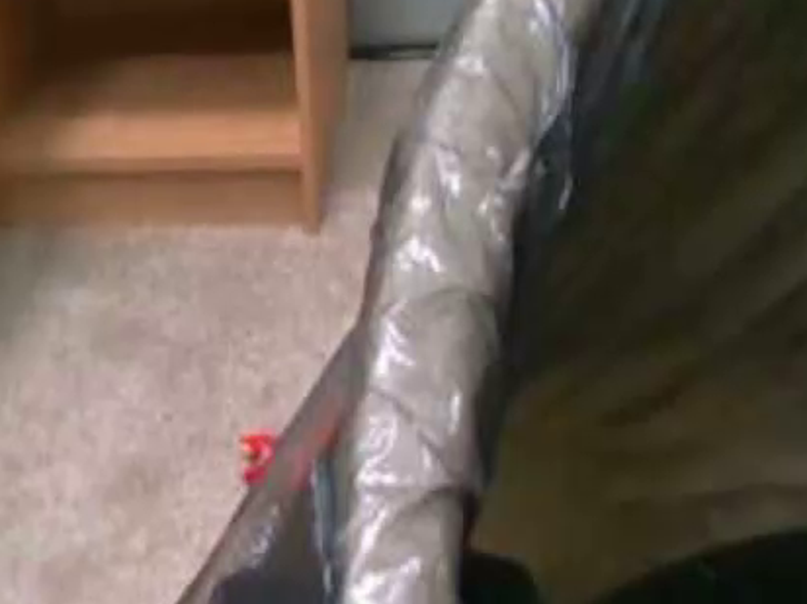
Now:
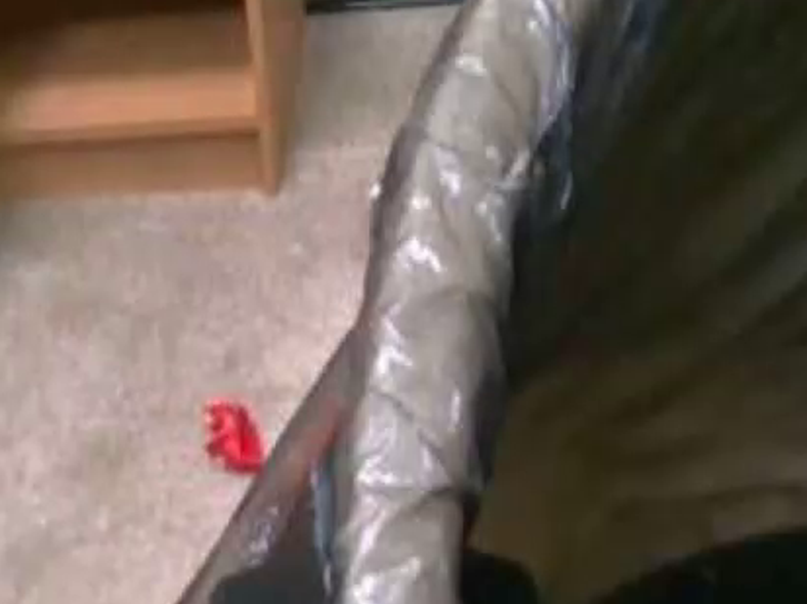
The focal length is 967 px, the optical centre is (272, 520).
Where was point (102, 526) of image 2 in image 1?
[139, 548]
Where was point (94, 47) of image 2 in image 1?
[143, 82]
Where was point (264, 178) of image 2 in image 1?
[306, 217]
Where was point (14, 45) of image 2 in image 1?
[65, 77]
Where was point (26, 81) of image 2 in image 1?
[75, 111]
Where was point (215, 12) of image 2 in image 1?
[264, 54]
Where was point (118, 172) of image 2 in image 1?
[162, 204]
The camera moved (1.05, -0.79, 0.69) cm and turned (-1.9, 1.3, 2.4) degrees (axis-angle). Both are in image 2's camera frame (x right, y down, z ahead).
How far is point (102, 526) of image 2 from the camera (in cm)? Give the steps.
Match in image 1: (139, 548)
Lens distortion: small
With the camera's turn undone = (139, 548) rotated by (1.9, -1.3, -2.4) degrees = (117, 522)
Disparity in x = 117 - 102 = 15 px
Pixels from centre = 117 - 272 = -155 px
Depth = (focal length × move right - pixels from centre × move ahead) / disparity = (967 × 1.05 - (-155) × 0.69) / 15 = (1015.35 - (-106.95)) / 15 = 1122.3 / 15 = 74.8 cm
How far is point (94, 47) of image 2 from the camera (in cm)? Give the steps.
Match in image 1: (143, 82)
Lens distortion: small, but non-square pixels can throw off triangulation
Depth ≈ 106.5 cm
